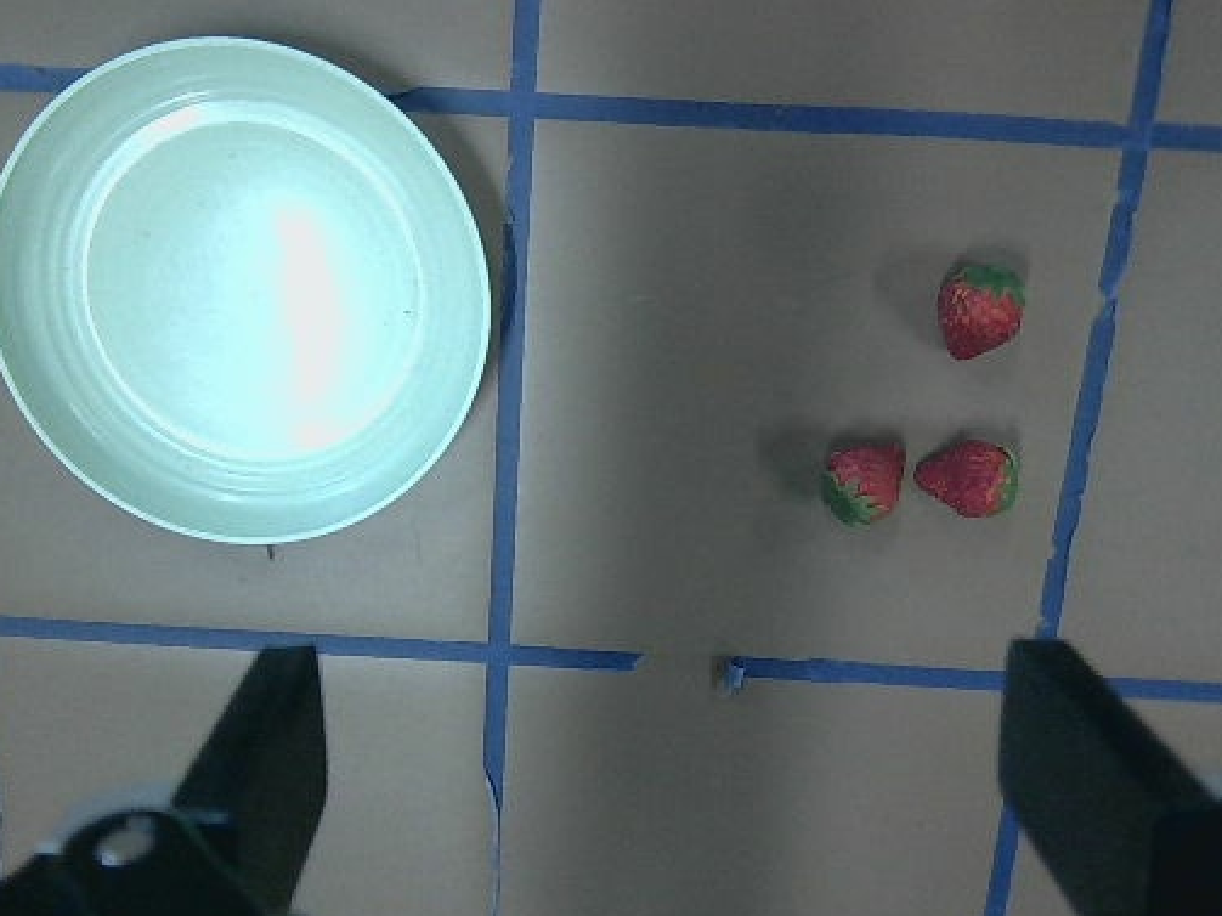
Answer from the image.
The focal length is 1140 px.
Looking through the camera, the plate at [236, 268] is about 45.1 cm away.
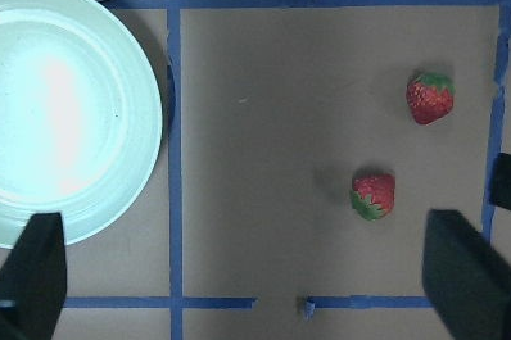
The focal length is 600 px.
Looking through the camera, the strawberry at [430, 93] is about 41.0 cm away.
